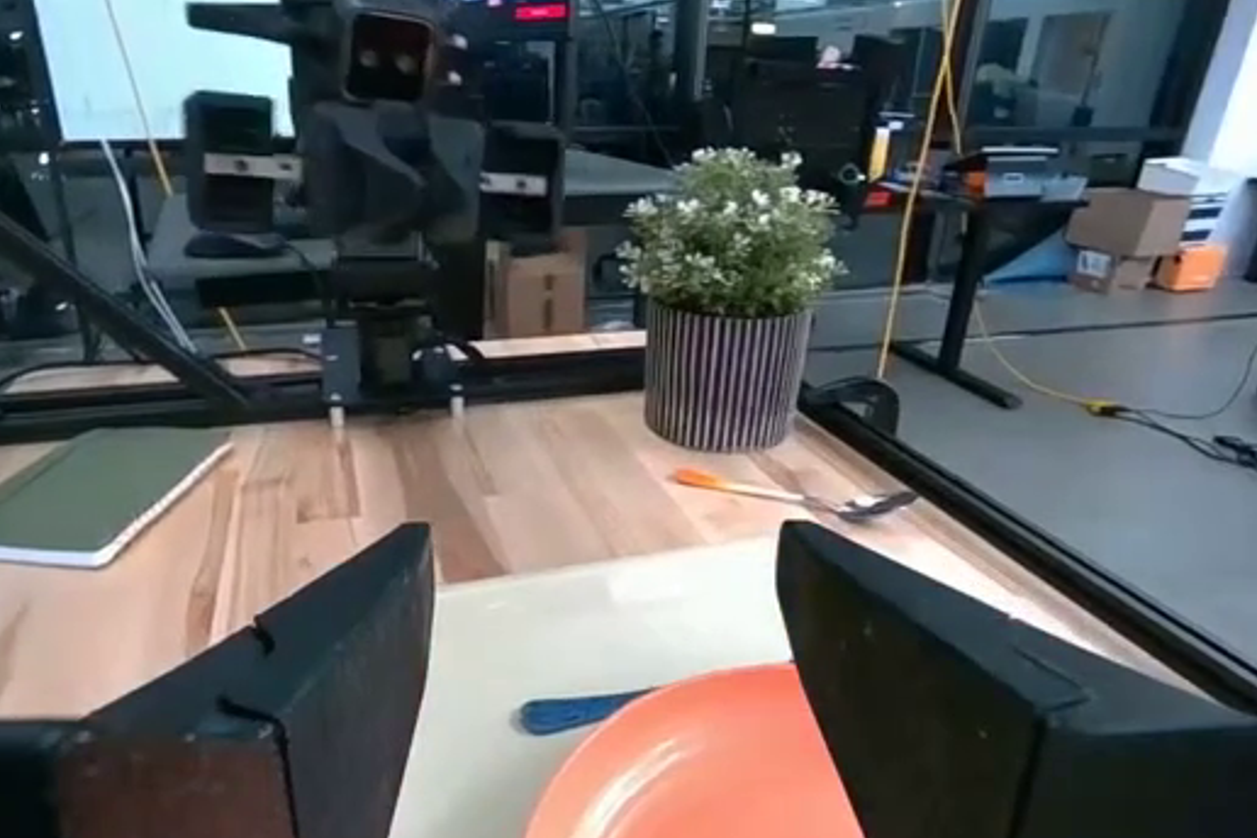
Input: Tell me the width of the plant pot in the real world. Round it. Tell me briefly.
Output: roughly 13 cm
Input: Measure the straight-line distance from the plant pot @ <724, 364> to the fork @ <858, 510>. Round it. Tell me briefly.
Output: About 16 cm apart.
